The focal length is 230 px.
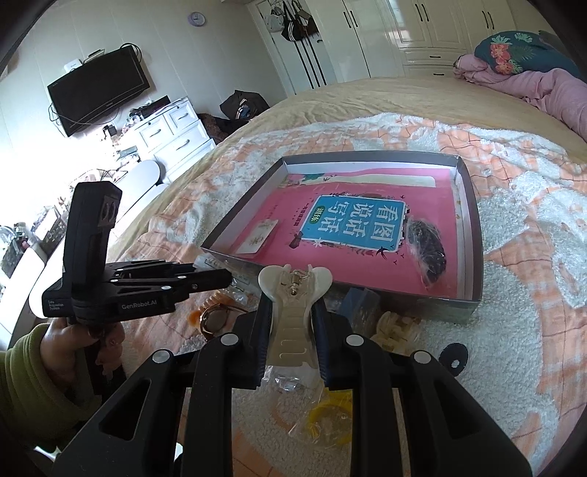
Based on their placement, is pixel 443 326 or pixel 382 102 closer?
pixel 443 326

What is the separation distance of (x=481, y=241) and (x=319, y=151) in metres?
0.379

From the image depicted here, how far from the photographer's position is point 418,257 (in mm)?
171

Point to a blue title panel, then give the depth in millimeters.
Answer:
[352, 228], 254 millimeters

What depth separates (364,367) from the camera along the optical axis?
60mm

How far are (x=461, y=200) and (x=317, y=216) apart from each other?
19.3 centimetres

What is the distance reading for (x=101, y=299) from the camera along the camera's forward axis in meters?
0.105

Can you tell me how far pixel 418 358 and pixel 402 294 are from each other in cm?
9.2

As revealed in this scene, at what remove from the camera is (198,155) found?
1.477 m

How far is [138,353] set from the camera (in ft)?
0.738

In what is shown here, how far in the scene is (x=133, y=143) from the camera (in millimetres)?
1090

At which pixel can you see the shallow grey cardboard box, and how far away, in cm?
(473,235), 16.2 cm

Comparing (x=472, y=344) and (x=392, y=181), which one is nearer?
(x=472, y=344)

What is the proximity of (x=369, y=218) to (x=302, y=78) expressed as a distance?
3.409 metres

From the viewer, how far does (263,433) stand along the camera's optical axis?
0.126 meters

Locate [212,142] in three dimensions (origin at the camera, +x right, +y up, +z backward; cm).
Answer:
(-61.7, 78.0, -156.9)

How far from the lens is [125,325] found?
0.849ft

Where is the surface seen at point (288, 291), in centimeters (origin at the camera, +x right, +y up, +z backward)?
(-0.2, -2.5, -11.4)

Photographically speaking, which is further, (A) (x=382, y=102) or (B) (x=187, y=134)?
(B) (x=187, y=134)
